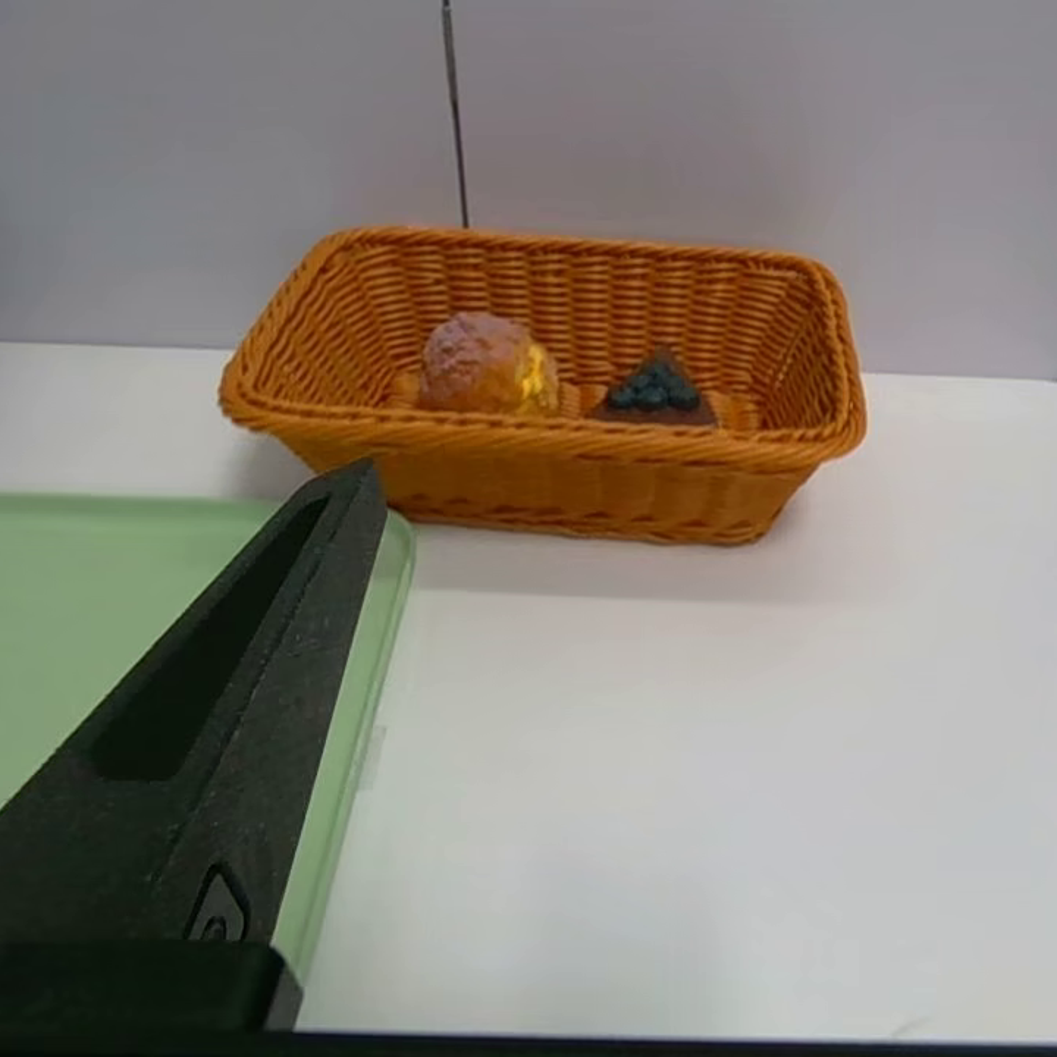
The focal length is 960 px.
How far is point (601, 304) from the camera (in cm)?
56.1
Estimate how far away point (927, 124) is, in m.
0.522
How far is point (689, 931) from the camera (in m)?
0.336
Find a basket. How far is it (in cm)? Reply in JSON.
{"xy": [567, 474], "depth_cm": 43.9}
